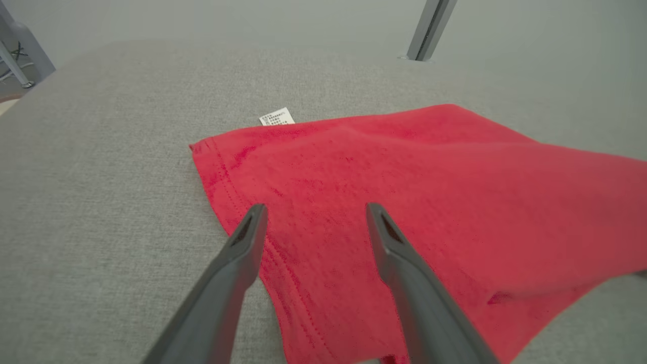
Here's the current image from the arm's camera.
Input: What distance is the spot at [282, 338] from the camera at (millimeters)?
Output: Around 118 millimeters.
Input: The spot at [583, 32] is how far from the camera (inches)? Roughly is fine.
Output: The spot at [583, 32] sits about 23 inches away.
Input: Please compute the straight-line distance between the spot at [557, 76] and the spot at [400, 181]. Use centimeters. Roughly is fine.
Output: Around 88 centimeters, point to point.
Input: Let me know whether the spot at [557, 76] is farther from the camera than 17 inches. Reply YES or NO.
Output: YES
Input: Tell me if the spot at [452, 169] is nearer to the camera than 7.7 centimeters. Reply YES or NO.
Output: NO
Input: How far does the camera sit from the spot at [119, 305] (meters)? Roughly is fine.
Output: 0.12 meters from the camera.
